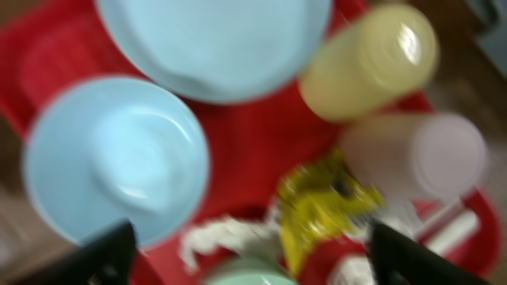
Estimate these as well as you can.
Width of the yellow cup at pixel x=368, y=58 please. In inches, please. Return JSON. {"value_in": 2.3}
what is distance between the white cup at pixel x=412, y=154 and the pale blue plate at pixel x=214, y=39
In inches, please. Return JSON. {"value_in": 6.8}
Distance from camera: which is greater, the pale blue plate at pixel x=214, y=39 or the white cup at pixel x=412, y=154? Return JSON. {"value": "pale blue plate"}
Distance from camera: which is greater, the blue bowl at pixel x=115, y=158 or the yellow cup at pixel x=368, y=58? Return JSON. {"value": "blue bowl"}
